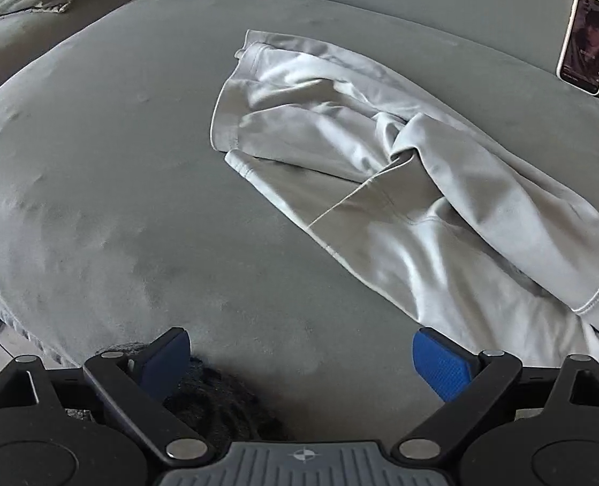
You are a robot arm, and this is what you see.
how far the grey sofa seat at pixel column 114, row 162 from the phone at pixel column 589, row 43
Close to 64.1cm.
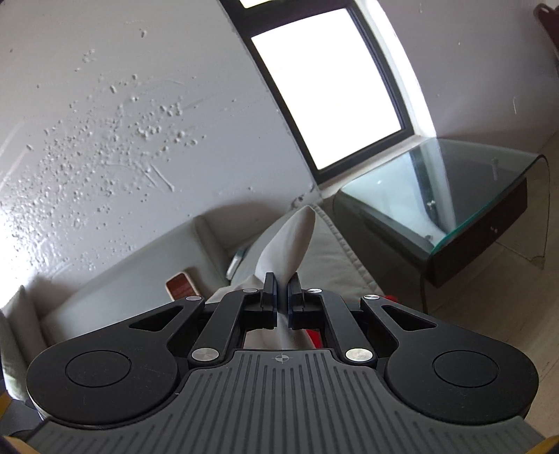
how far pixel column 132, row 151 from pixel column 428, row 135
Close to 102.8cm.
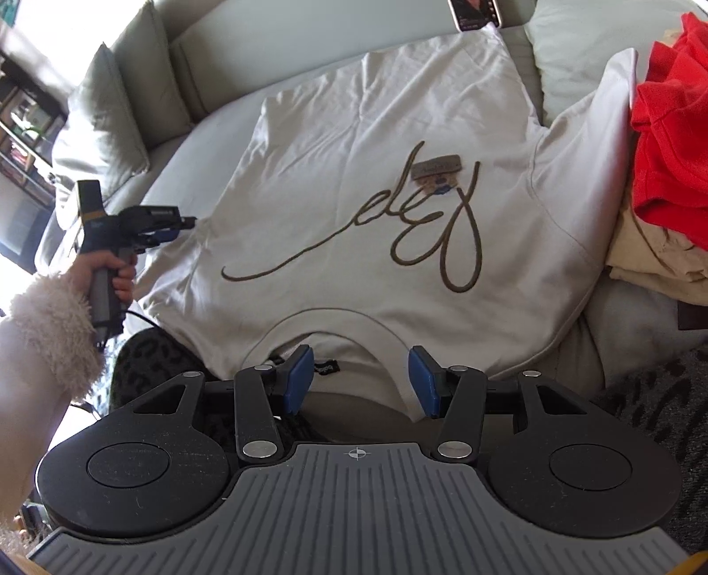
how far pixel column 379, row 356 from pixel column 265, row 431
Close to 20.2cm.
